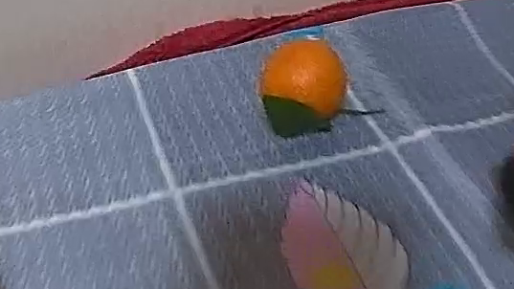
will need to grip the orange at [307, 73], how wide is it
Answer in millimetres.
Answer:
My estimate is 40 mm.
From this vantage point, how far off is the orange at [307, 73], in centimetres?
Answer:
Close to 26.5 cm.
